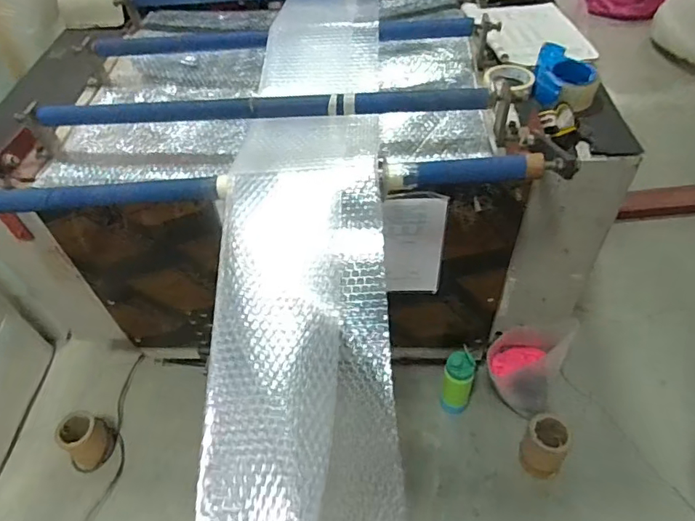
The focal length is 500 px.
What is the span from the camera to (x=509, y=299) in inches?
46.21

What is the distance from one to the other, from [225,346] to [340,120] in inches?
17.76

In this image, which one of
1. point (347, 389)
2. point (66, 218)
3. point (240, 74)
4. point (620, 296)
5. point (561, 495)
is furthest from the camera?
point (620, 296)

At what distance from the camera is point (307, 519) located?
1.629 ft

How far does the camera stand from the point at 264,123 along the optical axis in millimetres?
878

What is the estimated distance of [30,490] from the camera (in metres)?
1.231

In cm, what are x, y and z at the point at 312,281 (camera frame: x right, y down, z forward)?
(-4.5, 2.7, 65.1)

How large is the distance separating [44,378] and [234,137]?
3.434 feet

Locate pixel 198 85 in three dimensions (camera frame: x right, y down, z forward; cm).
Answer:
(-33.6, -39.4, 110.7)

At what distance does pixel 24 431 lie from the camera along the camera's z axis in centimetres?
141.3

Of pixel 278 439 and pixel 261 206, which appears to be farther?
pixel 261 206

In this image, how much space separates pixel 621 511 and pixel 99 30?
1.779 metres

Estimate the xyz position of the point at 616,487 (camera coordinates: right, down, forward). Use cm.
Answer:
(63.5, 53.5, 121.3)

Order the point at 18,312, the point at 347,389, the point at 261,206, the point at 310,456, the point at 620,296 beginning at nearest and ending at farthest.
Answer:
the point at 310,456 < the point at 347,389 < the point at 261,206 < the point at 18,312 < the point at 620,296

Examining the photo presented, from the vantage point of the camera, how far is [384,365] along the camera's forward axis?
0.662 meters

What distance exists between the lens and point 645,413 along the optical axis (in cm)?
134.0

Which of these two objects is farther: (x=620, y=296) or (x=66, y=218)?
(x=620, y=296)

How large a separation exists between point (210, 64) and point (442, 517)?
4.043 feet

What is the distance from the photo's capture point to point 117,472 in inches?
52.21

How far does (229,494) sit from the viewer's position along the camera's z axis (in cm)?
52.4

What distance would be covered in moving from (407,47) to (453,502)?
1094 millimetres

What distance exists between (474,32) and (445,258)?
48.0 cm

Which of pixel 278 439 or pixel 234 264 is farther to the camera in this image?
pixel 234 264
